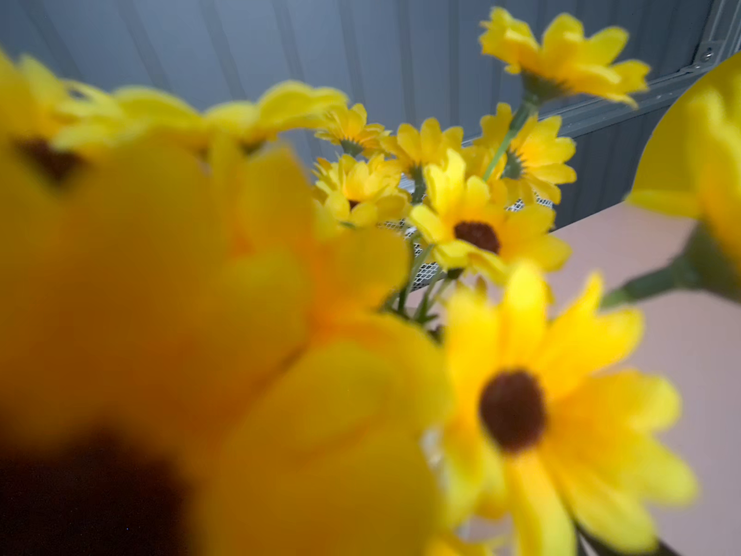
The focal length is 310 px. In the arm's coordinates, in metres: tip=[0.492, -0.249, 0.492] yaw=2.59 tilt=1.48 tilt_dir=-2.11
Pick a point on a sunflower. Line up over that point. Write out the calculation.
Sunflower: at (550, 450)
Spot straight below the gripper: (370, 454)
Gap right in the image ≈ 0.046 m
Gap up in the image ≈ -0.012 m
Image right, in the arm's axes = (cos(yaw), sin(yaw)) = (cos(2.59), sin(2.59)) = (-0.852, 0.524)
Image up, in the arm's axes = (-sin(yaw), cos(yaw)) = (-0.524, -0.852)
Move = gap right × image right + gap up × image up = 0.046 × (-0.852, 0.524) + (-0.012) × (-0.524, -0.852) = (-0.033, 0.034) m
Goal = tip + move = (0.492, -0.249) + (-0.033, 0.034) = (0.459, -0.215) m
Length of the move = √((-0.033)² + 0.034²) = 0.047 m
Lined up before moving (within 0.02 m)? 0.047 ≥ 0.02, so no
